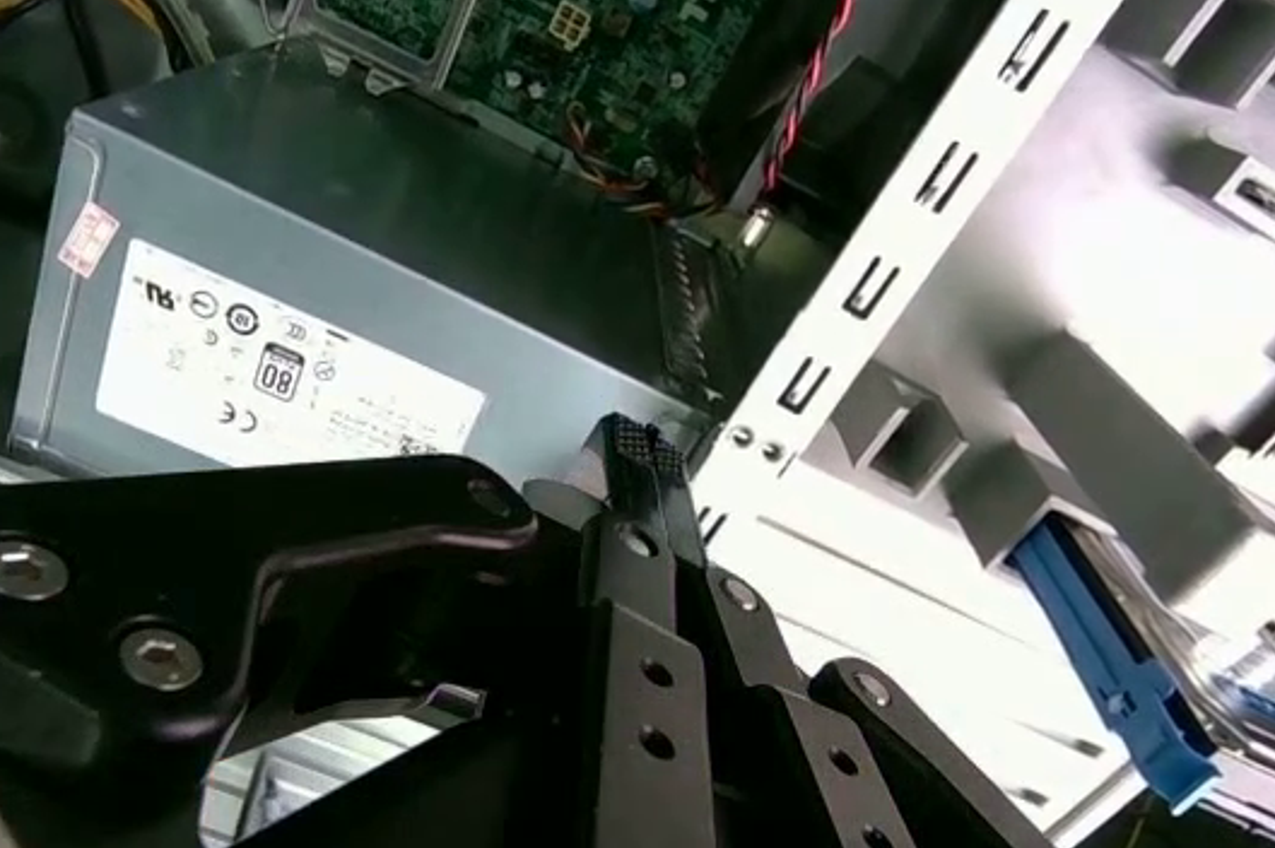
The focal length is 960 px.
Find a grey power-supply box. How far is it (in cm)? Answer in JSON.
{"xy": [300, 266], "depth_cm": 19.2}
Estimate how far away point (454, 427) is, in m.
0.21
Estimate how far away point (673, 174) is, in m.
0.31
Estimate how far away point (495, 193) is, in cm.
26.0
